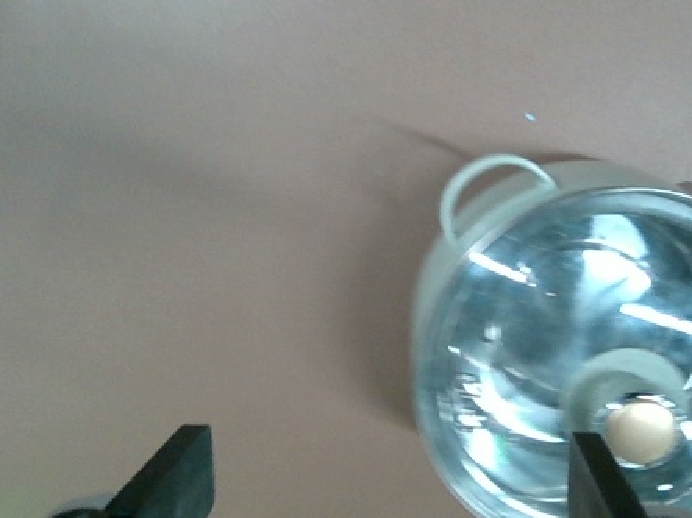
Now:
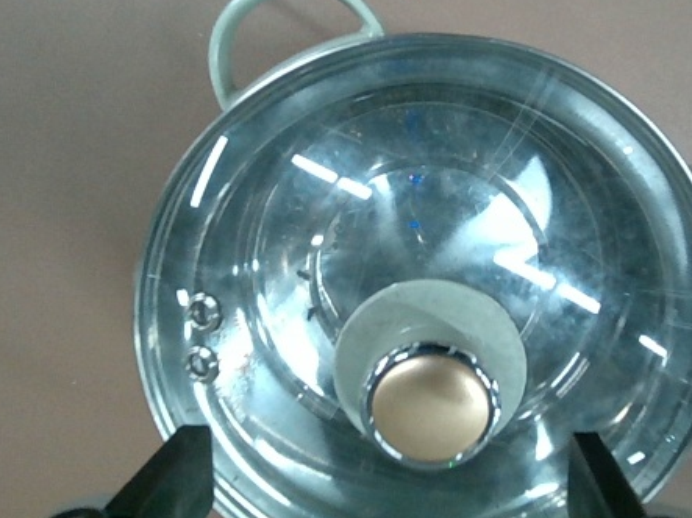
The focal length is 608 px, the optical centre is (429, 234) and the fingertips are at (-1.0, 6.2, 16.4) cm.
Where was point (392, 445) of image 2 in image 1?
[624, 458]
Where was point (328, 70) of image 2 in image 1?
[524, 218]
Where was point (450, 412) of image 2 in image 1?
[656, 433]
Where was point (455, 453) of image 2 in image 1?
[663, 455]
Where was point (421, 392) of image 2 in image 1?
[636, 423]
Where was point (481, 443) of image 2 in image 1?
[679, 448]
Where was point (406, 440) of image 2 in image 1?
[633, 454]
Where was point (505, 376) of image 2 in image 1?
[678, 403]
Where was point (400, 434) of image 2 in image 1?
[627, 451]
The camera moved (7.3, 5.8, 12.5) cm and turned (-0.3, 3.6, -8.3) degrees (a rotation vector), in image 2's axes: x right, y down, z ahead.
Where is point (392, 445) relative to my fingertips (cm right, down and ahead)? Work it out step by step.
Match in image 1: (624, 458)
Lens distortion: small
Without the rotation = (624, 458) rotated by (0.3, -3.6, 8.3) degrees = (549, 473)
Parallax in x = 549 − 392 = 157 px
Pixels from centre = 549 − 429 = 120 px
Depth = (focal length × move right − pixels from centre × move ahead) / parallax = (608 × 7.3 − 120 × 12.5) / 157 = (4438.4 − 1500) / 157 = 2938.4 / 157 = 18.7 cm
Right of the camera = (x − centre x) × depth / focal length = (392 − 429) × 18.7 / 608 = -1.1 cm
Down from the camera = (y − centre y) × depth / focal length = (445 − 234) × 18.7 / 608 = 6.5 cm
Offset = (right, down, depth) − fingertips = (-1.1, 6.5, 18.7) − (-1.0, 6.2, 16.4) = (-0.1, 0.3, 2.3) cm
Would the fingertips close on that exact spot? no
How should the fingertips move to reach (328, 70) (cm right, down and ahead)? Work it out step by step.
Match in image 1: (524, 218)
Lens distortion: small
Without the rotation = (524, 218) rotated by (0.3, -3.6, 8.3) degrees = (487, 226)
Parallax in x = 487 − 328 = 159 px
Pixels from centre = 487 − 429 = 58 px
Depth = (focal length × move right − pixels from centre × move ahead) / parallax = (608 × 7.3 − 58 × 12.5) / 159 = (4438.4 − 725) / 159 = 3713.4 / 159 = 23.4 cm
Right of the camera = (x − centre x) × depth / focal length = (328 − 429) × 23.4 / 608 = -3.9 cm
Down from the camera = (y − centre y) × depth / focal length = (70 − 234) × 23.4 / 608 = -6.3 cm
Offset = (right, down, depth) − fingertips = (-3.9, -6.3, 23.4) − (-1.0, 6.2, 16.4) = (-2.9, -12.5, 7.0) cm
Would the fingertips close on that exact spot? no
